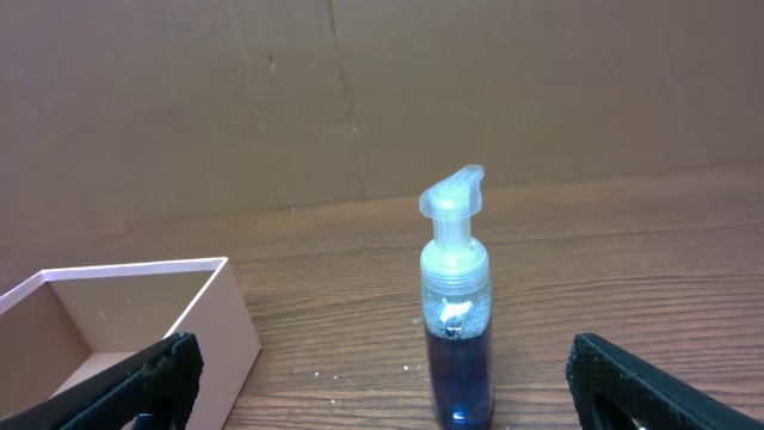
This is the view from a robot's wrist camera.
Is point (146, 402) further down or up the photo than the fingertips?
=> down
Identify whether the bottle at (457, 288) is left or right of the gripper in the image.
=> right
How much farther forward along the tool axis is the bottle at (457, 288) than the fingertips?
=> 11.2 centimeters
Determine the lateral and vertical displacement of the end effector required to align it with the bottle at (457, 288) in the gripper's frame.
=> 4.5 centimeters right and 6.0 centimeters down
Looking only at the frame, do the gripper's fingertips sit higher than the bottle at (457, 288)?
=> no
